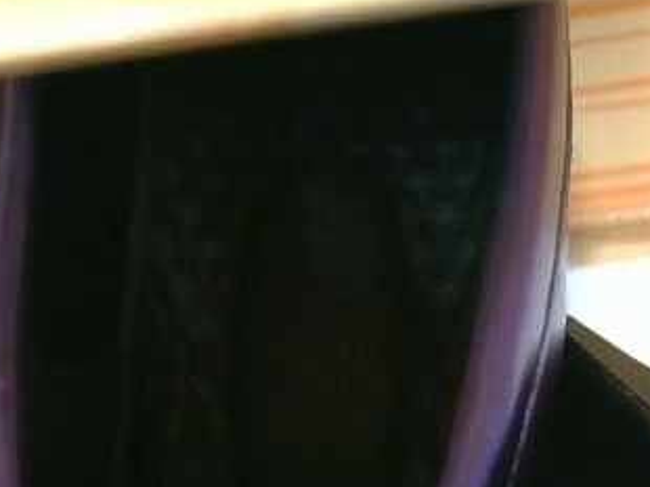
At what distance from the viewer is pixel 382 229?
0.341 ft

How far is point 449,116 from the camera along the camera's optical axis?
10.3 cm

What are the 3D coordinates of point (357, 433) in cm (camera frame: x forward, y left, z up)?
(10.1, -0.4, -2.3)

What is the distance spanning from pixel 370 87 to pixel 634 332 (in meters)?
0.121

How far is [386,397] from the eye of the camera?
3.97 inches

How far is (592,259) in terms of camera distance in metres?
0.199

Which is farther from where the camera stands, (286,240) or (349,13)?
(286,240)

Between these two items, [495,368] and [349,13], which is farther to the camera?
[495,368]

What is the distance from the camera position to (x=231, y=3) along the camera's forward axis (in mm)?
61

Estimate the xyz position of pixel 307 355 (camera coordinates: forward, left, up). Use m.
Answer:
(0.104, 0.002, -0.014)

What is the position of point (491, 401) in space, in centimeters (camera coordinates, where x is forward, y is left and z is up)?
(9.2, -1.9, -1.8)

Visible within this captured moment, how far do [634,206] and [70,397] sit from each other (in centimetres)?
13.5

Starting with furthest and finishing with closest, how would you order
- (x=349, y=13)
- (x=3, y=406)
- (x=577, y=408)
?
(x=577, y=408), (x=3, y=406), (x=349, y=13)

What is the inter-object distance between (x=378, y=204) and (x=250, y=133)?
0.063ft

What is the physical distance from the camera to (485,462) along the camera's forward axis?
3.62 inches

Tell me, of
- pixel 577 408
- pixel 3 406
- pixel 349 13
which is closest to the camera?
pixel 349 13

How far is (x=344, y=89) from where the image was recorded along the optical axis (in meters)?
0.105

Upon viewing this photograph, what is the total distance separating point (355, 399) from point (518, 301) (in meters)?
0.024

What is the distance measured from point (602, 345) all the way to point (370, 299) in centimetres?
4.2

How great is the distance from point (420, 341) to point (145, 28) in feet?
0.180

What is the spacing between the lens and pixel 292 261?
10.6cm

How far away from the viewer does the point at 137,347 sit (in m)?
0.106
